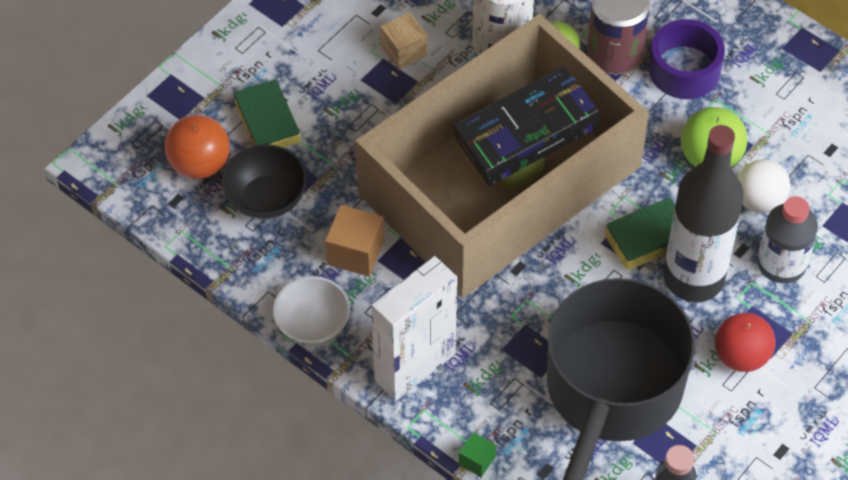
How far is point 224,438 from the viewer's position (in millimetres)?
3409

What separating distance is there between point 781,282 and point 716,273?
0.353 ft

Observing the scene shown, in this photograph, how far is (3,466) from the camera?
3384 mm

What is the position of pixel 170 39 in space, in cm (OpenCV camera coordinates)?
(-44.4, -35.1, 382.7)

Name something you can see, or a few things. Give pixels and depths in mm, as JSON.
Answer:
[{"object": "bottle", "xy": [787, 241], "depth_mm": 2604}]

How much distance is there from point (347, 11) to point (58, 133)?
3.197 ft

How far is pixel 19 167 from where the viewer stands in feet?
12.08

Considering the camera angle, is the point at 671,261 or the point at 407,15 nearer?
the point at 671,261

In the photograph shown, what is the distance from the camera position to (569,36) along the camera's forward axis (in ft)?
9.24

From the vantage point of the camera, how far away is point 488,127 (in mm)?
2664

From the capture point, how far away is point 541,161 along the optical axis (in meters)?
2.71

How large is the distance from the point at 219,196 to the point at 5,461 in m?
0.85

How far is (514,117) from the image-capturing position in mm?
2667

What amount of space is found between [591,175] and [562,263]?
0.375 feet

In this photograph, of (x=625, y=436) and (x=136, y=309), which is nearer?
(x=625, y=436)

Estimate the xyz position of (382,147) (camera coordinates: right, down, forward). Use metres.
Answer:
(-0.051, -0.114, 2.680)

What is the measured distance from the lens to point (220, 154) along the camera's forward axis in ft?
8.93

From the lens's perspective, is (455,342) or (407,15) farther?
(407,15)
